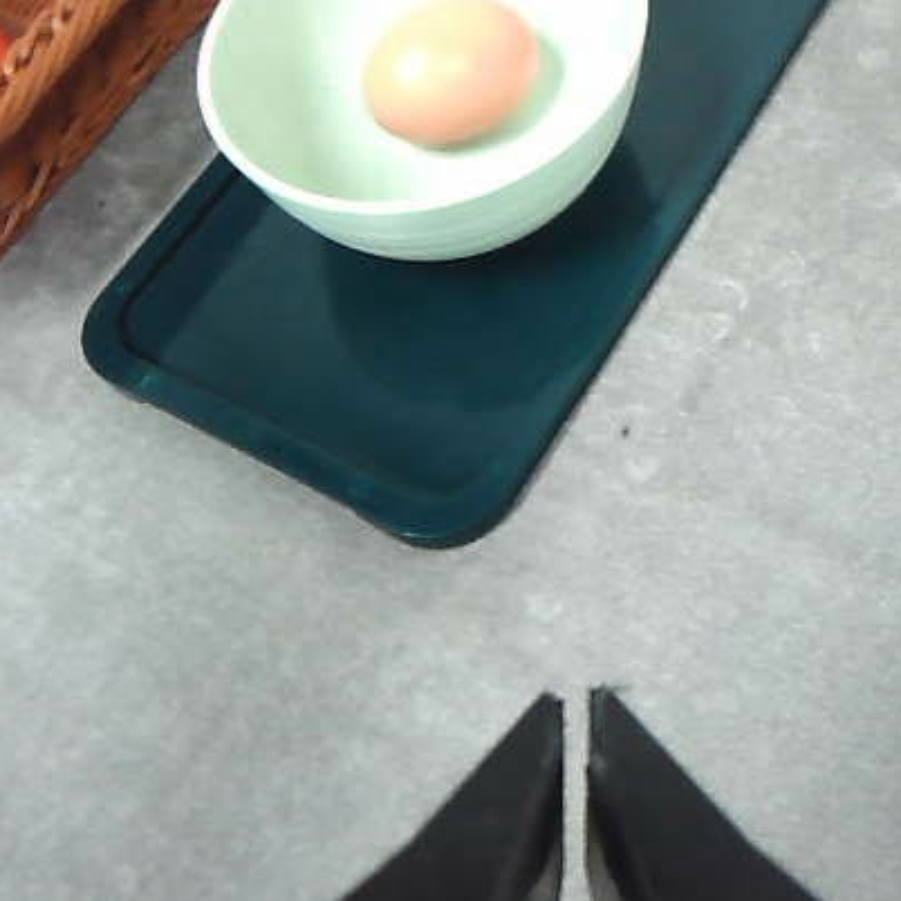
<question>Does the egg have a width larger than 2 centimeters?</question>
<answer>Yes</answer>
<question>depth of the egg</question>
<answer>From the lens, the egg is about 32.4 centimeters away.</answer>
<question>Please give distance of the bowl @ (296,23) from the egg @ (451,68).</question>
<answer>The egg @ (451,68) lies at a distance from the bowl @ (296,23) of about 5.4 centimeters.</answer>
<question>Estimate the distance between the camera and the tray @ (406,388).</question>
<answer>Measured from the camera, the tray @ (406,388) is 31.7 centimeters away.</answer>
